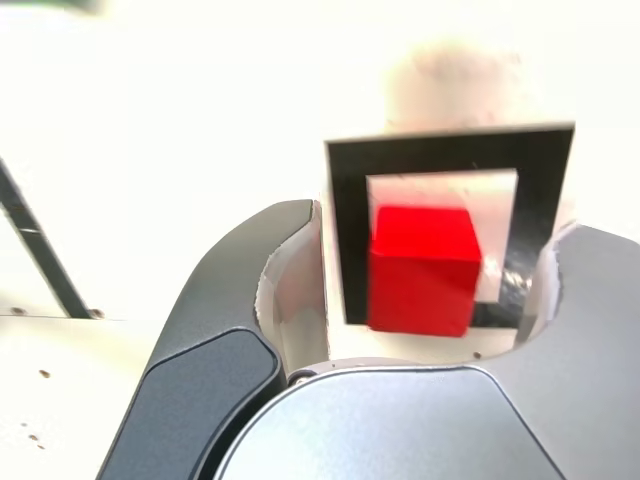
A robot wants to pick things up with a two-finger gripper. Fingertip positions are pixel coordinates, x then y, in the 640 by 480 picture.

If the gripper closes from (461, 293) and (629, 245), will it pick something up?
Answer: No

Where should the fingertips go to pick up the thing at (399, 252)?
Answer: [[349, 254], [488, 262]]

